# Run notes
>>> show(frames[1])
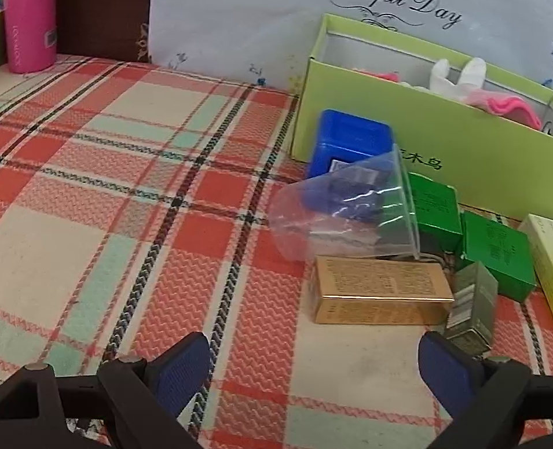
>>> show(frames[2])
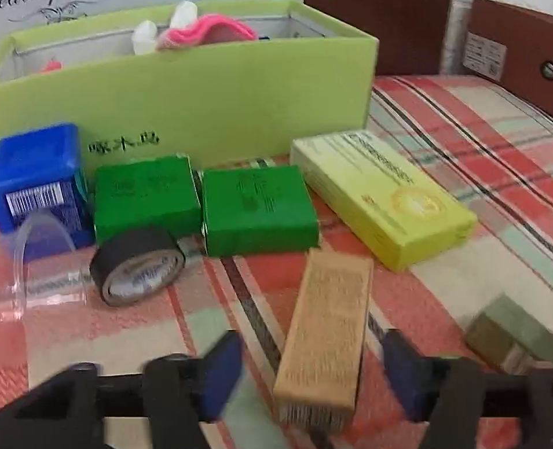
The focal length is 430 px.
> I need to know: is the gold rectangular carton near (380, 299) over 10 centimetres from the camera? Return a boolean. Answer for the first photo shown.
True
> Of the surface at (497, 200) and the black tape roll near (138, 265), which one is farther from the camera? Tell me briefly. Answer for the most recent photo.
The surface at (497, 200).
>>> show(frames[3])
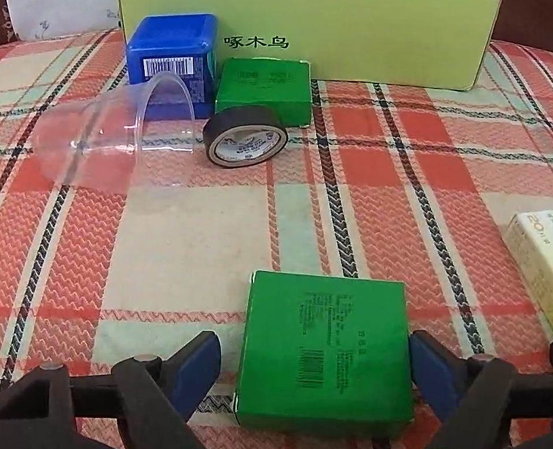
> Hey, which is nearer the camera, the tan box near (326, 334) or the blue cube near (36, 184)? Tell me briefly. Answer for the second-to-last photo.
I'd say the tan box.
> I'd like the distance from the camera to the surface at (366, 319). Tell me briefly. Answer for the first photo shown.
Somewhere near 23.8 centimetres.
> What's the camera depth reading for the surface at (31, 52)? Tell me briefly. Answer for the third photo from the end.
I'd estimate 41.3 centimetres.
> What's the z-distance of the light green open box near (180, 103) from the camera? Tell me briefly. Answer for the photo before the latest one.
About 25.9 centimetres.
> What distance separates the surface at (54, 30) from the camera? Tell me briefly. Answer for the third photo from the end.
Looks like 43.1 centimetres.
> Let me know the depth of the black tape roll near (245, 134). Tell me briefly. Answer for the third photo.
That's 23.6 centimetres.
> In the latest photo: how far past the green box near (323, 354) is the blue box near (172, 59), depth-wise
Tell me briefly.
The blue box near (172, 59) is farther by 10.3 centimetres.
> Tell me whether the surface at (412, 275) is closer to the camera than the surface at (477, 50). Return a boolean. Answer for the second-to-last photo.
True
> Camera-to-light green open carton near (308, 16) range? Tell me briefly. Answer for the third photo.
It's about 27.7 centimetres away.
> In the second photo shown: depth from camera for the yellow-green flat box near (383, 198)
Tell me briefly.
I'd estimate 25.0 centimetres.
